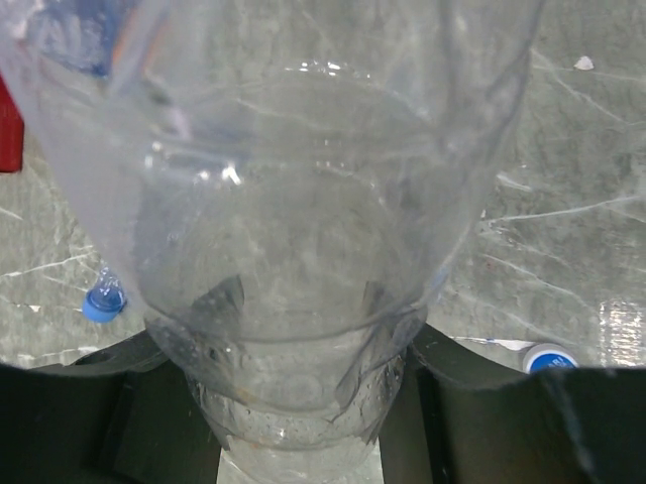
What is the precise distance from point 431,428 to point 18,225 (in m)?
0.562

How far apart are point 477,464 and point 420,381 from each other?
0.018 m

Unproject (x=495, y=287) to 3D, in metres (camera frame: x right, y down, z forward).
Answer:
(0.113, 0.028, 0.256)

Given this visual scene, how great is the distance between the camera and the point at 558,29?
0.805ft

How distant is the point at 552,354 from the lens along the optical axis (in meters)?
0.230

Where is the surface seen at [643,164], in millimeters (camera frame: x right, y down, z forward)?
(186, -46, 226)

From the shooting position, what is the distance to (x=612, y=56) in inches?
9.20

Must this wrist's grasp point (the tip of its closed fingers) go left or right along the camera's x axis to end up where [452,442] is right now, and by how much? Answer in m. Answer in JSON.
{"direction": "right", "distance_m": 0.026}

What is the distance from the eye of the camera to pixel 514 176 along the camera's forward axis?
9.98 inches

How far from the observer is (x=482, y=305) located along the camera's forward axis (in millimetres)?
259

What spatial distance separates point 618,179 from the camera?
0.756ft

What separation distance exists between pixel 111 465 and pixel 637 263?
0.892ft

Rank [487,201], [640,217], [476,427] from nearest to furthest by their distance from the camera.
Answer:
[476,427] → [640,217] → [487,201]

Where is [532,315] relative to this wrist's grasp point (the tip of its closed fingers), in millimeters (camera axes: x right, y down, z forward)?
(139, 27, 98)

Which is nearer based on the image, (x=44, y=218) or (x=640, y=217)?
(x=640, y=217)

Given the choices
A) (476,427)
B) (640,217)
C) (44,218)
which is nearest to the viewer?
(476,427)

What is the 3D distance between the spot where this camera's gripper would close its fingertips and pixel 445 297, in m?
0.151

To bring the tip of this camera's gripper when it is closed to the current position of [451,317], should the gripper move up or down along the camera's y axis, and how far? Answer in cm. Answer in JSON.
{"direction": "down", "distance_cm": 3.1}

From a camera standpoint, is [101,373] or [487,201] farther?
[487,201]

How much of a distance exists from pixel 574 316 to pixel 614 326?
20 millimetres

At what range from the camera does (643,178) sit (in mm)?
226

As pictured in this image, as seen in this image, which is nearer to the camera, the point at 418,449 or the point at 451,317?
the point at 418,449

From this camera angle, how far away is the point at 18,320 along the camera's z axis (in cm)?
46.5

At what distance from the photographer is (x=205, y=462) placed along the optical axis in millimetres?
104

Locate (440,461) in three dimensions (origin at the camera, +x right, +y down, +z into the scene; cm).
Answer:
(2.0, 3.7, 6.7)

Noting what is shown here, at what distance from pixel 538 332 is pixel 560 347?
0.047ft

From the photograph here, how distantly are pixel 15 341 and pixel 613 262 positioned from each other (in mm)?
597
